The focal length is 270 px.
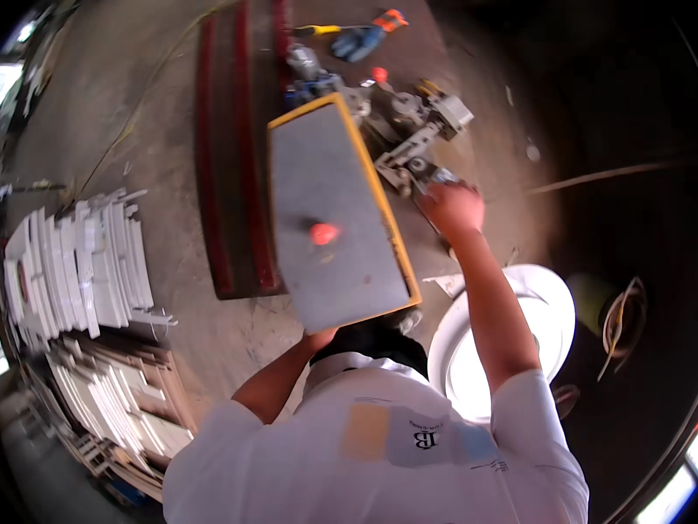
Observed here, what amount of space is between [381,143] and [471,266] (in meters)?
0.322

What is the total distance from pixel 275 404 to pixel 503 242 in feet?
4.653

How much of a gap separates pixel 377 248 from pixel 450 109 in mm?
373

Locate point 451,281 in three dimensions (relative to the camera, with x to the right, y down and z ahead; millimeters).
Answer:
(249, 46, 615)

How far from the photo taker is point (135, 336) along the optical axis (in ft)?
5.348

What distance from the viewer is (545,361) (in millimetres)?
591

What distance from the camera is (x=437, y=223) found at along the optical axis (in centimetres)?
44.6

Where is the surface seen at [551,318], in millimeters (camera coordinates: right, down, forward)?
(553, 153, 565)

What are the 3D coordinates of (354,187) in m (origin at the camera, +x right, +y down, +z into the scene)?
(0.007, -0.092, 0.323)

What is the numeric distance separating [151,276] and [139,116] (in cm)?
127.4

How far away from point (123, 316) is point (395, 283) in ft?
5.100

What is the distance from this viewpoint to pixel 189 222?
1475mm

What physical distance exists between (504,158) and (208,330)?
6.960 ft

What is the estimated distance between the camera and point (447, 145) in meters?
0.546

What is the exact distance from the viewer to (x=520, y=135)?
1.181m

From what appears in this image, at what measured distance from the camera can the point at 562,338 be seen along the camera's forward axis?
22.78 inches

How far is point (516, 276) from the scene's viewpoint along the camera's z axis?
1.911 ft

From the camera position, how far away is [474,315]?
39.2 centimetres
